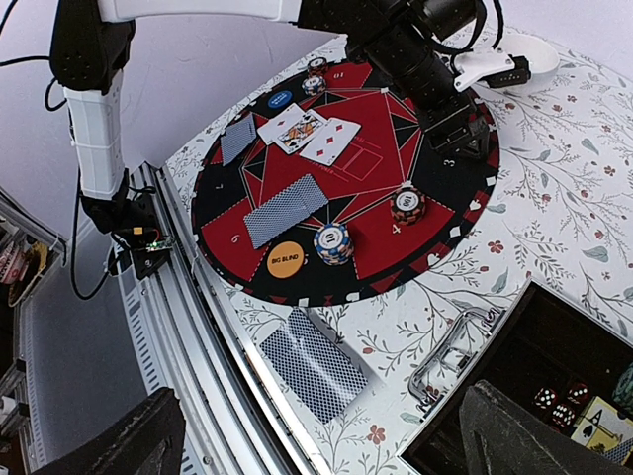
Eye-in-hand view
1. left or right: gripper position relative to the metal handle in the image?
left
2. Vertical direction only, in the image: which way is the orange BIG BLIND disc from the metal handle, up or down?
up
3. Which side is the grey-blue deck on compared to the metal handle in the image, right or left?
left
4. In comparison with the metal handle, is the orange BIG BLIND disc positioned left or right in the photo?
left
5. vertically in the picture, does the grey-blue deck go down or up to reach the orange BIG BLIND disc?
up
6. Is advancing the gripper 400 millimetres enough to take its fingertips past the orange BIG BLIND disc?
yes
